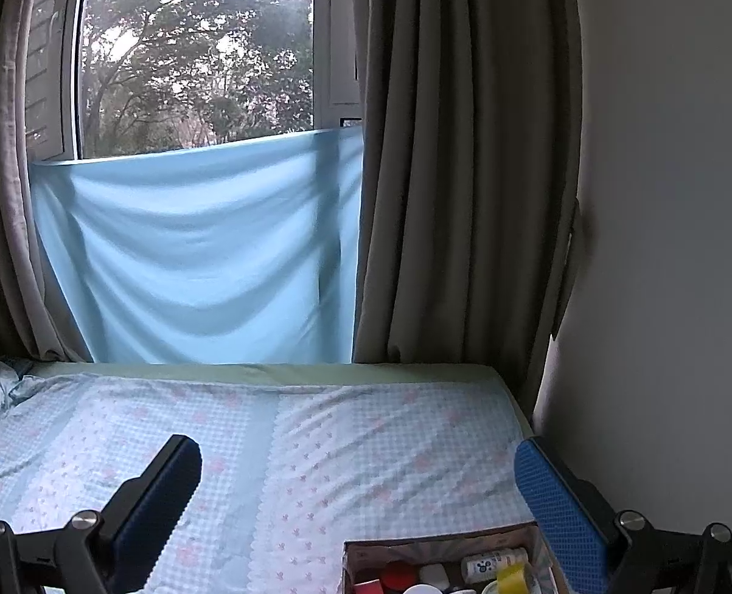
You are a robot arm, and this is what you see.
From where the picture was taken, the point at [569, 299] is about thirty-four inches away.
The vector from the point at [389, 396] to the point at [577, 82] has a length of thirty-six inches.
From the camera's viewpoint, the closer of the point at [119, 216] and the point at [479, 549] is the point at [479, 549].
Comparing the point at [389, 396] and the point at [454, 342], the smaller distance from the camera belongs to the point at [389, 396].
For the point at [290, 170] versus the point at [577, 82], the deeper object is the point at [290, 170].
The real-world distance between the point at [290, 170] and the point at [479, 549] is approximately forty inches.
